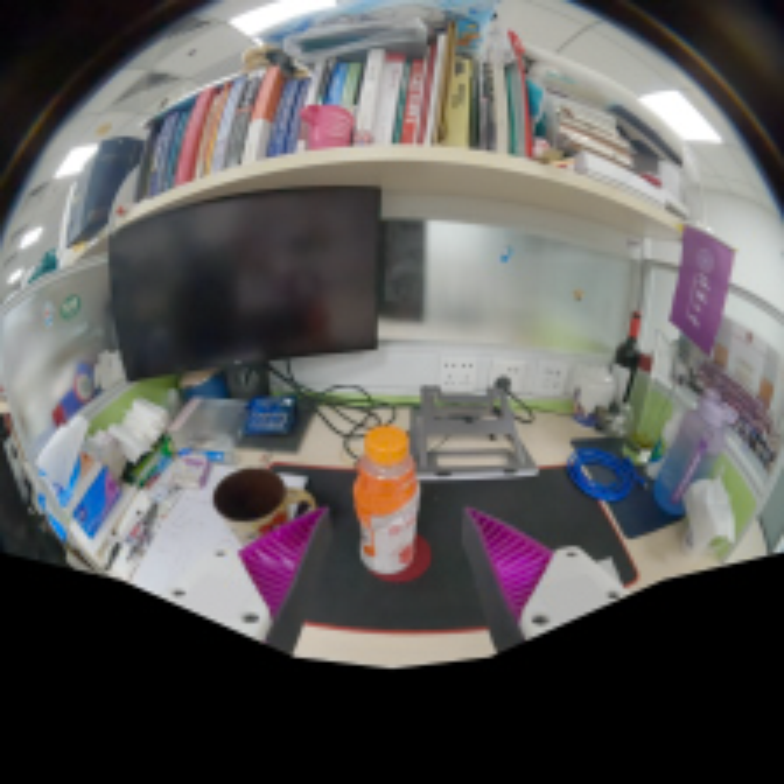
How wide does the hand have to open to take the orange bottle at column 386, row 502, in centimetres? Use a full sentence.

The width across the orange bottle at column 386, row 502 works out to 5.7 cm.

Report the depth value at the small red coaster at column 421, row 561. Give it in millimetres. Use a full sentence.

The depth of the small red coaster at column 421, row 561 is 341 mm.

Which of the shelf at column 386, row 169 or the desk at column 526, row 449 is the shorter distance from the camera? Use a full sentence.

Between the desk at column 526, row 449 and the shelf at column 386, row 169, the nearer to the camera turns out to be the shelf.

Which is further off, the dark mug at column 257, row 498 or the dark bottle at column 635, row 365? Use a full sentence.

Of the dark mug at column 257, row 498 and the dark bottle at column 635, row 365, the more distant from the viewpoint is the dark bottle.

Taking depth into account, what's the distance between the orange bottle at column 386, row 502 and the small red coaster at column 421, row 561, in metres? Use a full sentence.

The distance separating the orange bottle at column 386, row 502 and the small red coaster at column 421, row 561 is roughly 0.151 m.

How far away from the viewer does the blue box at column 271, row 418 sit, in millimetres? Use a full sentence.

Seen from the camera, the blue box at column 271, row 418 lies at a depth of 577 mm.

